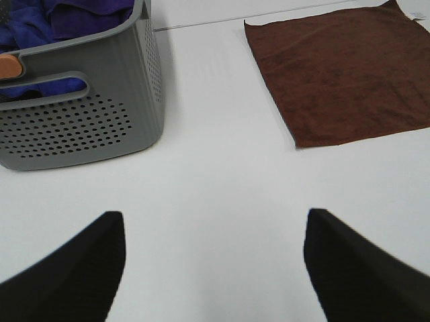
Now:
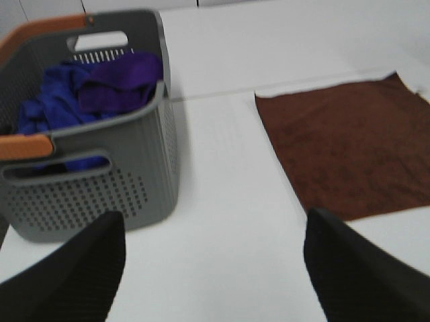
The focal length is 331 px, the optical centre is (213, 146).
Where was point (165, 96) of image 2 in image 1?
[145, 16]
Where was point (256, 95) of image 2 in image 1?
[245, 23]
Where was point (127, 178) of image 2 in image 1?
[108, 103]
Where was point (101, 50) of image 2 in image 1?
out of view
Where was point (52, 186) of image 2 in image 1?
[27, 111]
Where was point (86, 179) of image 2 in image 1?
[63, 104]
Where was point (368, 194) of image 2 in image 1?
[357, 119]
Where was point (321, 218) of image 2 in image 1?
on the gripper
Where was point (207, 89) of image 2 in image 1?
[194, 18]
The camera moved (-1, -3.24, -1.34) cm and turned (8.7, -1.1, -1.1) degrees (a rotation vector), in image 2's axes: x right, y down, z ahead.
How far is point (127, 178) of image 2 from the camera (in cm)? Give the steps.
In image 1: (108, 103)
Lens distortion: small
With the camera's turn undone = (108, 103) rotated by (-8.7, 1.1, 1.1) degrees = (116, 152)
Disparity in y = 152 - 178 = -26 px
Pixels from centre = 152 - 146 = 6 px
Depth = (focal length · move down - pixels from centre · move ahead) / disparity = (331 · (-3.24) - 6 · (-1.34)) / (-26) = (-1072.44 - (-8.04)) / (-26) = -1064.4 / (-26) = 40.9 cm
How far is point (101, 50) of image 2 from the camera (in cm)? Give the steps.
In image 1: out of view, so can't triangulate
Depth by eye ≈ 61.1 cm
